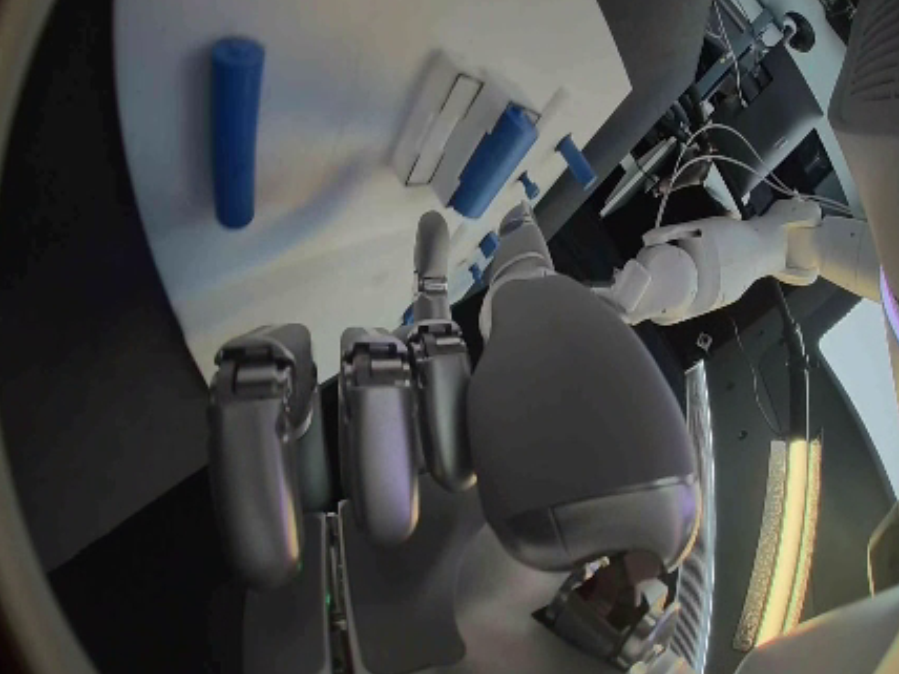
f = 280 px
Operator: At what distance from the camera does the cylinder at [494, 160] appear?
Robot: It's 14.3 centimetres away.
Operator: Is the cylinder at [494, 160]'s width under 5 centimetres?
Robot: yep
